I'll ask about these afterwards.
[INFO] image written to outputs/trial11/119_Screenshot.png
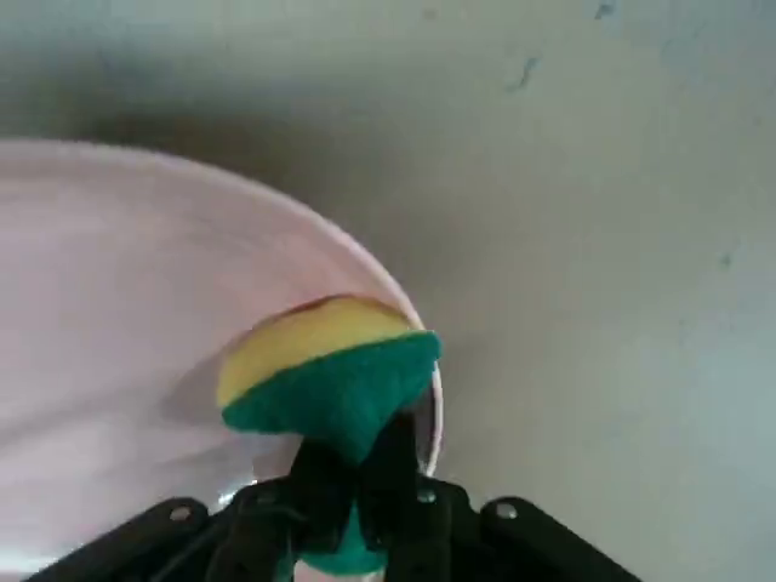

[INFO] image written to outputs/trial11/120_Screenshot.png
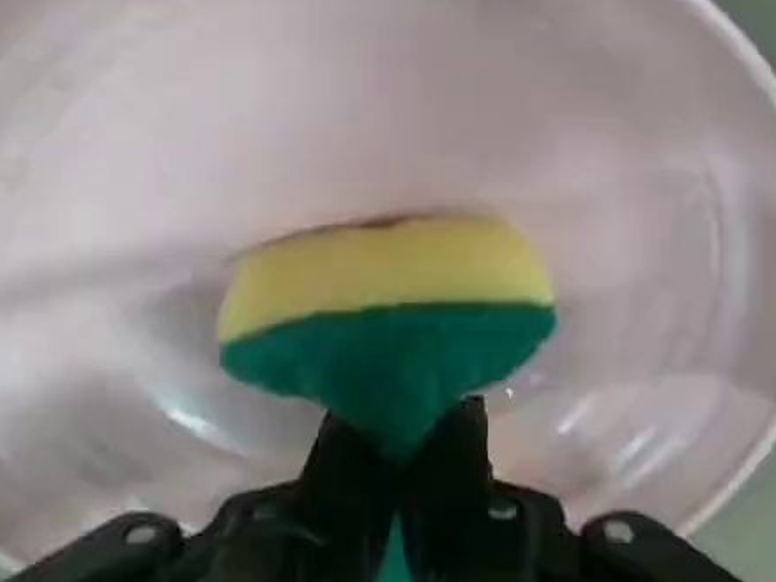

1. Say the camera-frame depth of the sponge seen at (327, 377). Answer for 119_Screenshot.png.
0.134 m.
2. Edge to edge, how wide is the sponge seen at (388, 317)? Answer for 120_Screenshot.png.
0.059 m.
